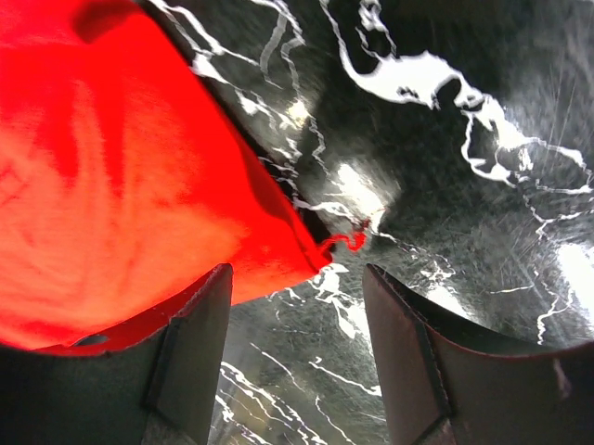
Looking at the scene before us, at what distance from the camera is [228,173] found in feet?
0.485

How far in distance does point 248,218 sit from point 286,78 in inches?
2.39

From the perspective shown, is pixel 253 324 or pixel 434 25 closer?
pixel 434 25

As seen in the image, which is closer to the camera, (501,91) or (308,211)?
(501,91)

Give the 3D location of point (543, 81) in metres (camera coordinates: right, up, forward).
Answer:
(0.068, 0.041, 0.101)

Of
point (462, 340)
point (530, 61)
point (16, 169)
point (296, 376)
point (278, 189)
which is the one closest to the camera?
point (462, 340)

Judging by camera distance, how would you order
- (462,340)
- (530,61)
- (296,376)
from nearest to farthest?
1. (462,340)
2. (530,61)
3. (296,376)

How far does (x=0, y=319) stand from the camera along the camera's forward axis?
305 millimetres

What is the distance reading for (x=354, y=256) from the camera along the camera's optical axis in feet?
0.527

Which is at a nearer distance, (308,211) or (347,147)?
(347,147)

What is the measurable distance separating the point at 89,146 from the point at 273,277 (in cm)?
10.1

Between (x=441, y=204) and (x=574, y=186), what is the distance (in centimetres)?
4.1

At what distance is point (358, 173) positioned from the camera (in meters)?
0.136

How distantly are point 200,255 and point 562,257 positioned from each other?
0.507 ft

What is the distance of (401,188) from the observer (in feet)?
0.441

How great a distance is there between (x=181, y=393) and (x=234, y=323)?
136 millimetres

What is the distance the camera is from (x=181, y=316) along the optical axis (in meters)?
0.091

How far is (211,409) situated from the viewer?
0.378 feet

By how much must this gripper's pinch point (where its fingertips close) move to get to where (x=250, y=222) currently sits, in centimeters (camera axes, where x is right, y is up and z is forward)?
(-2.0, 2.1, 0.9)

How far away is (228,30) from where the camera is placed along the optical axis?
0.390 feet

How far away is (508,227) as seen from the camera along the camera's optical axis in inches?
5.15

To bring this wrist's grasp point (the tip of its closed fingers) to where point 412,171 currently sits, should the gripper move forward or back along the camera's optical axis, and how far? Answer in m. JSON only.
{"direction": "back", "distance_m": 0.020}

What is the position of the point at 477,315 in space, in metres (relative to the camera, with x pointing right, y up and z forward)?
(0.078, -0.039, 0.160)

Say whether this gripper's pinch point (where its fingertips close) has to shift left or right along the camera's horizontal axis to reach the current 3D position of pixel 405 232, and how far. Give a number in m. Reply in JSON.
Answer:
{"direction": "right", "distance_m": 0.043}

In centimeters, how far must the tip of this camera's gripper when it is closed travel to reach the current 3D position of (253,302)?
6.4

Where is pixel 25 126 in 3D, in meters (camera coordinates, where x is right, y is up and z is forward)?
(-0.123, 0.045, 0.160)

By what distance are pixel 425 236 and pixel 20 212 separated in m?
0.214
